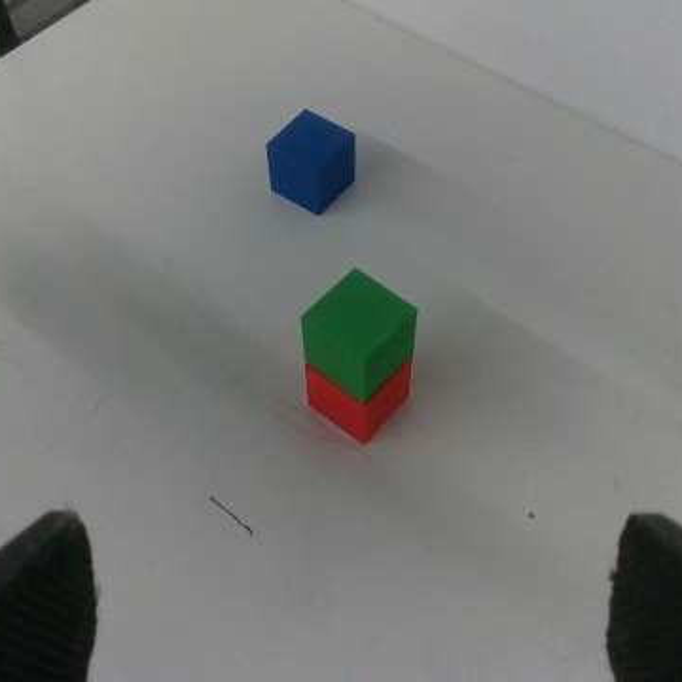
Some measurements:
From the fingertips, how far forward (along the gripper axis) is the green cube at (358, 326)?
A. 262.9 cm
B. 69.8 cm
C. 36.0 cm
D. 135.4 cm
C. 36.0 cm

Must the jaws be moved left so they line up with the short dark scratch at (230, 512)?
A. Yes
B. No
A. Yes

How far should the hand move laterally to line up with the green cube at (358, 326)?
right: 1.9 cm

